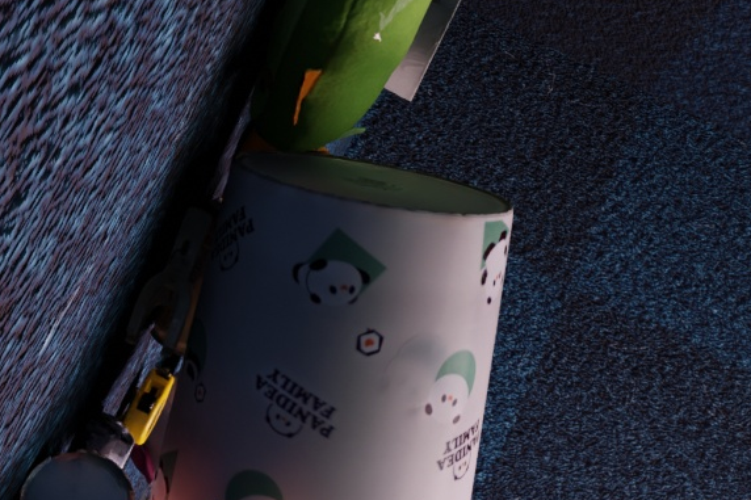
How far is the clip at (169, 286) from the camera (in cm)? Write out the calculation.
Edges: (191, 207), (137, 341)
Actual size ≈ 9.7 cm
Size in the image = √((191 − 137)² + (341 − 207)²) = 144 px
Focal length ≈ 1200 px
Depth = focal length × actual size / size in the image = 1200 × 9.7 / 144 = 80.8 cm
